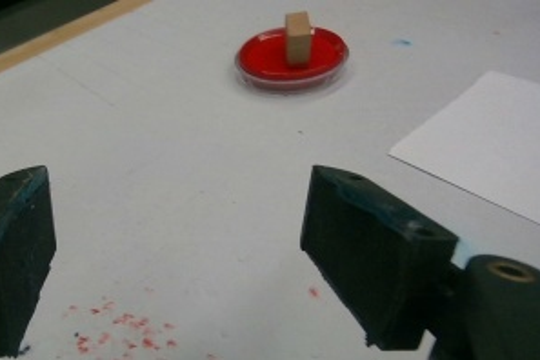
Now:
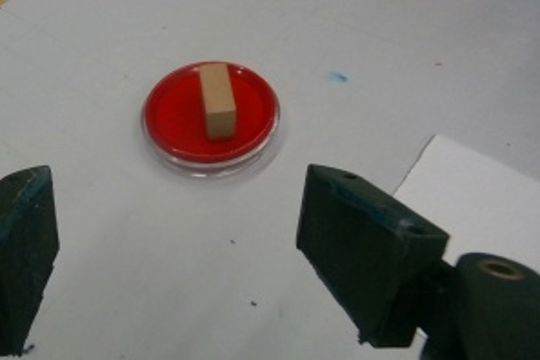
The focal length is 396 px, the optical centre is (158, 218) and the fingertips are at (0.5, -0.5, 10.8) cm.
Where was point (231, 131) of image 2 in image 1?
[306, 59]
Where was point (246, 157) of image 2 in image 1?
[317, 78]
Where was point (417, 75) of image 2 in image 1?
[475, 39]
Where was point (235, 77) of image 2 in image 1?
[314, 35]
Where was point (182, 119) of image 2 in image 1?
[268, 57]
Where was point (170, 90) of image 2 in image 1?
[261, 41]
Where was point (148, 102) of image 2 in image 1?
[243, 48]
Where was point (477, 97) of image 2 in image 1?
[532, 50]
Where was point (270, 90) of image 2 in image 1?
[342, 43]
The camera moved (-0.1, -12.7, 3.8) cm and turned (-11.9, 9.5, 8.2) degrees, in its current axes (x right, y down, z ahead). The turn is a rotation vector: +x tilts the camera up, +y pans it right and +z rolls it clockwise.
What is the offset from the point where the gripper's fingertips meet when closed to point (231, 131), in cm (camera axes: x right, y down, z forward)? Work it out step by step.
Same point in image 1: (306, 59)
Lens distortion: small
Corrected for the turn = (306, 59) rotated by (11.9, -9.5, -8.2) degrees = (216, -54)
Shift in y = -54 - 131 = -185 px
Pixels from centre = -54 - 218 = -272 px
Depth = (focal length * move down - pixels from centre * move ahead) / shift = (396 * (-12.7) - (-272) * 3.8) / (-185) = (-5029.2 - (-1033.6)) / (-185) = -3995.6 / (-185) = 21.6 cm
Right of the camera = (x - centre x) * depth / focal length = (231 - 158) * 21.6 / 396 = 4.0 cm
Down from the camera = (y - centre y) * depth / focal length = (131 - 218) * 21.6 / 396 = -4.7 cm
Offset = (right, down, depth) - fingertips = (4.0, -4.7, 21.6) - (0.5, -0.5, 10.8) = (3.5, -4.2, 10.8) cm
Between the fingers? no
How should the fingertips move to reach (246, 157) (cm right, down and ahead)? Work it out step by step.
Same point in image 1: (317, 78)
Lens distortion: small
Corrected for the turn = (317, 78) rotated by (11.9, -9.5, -8.2) degrees = (229, -32)
Shift in y = -32 - 157 = -189 px
Pixels from centre = -32 - 218 = -250 px
Depth = (focal length * move down - pixels from centre * move ahead) / shift = (396 * (-12.7) - (-250) * 3.8) / (-189) = (-5029.2 - (-950)) / (-189) = -4079.2 / (-189) = 21.6 cm
Right of the camera = (x - centre x) * depth / focal length = (246 - 158) * 21.6 / 396 = 4.8 cm
Down from the camera = (y - centre y) * depth / focal length = (157 - 218) * 21.6 / 396 = -3.3 cm
Offset = (right, down, depth) - fingertips = (4.8, -3.3, 21.6) - (0.5, -0.5, 10.8) = (4.3, -2.8, 10.8) cm
Between the fingers? no
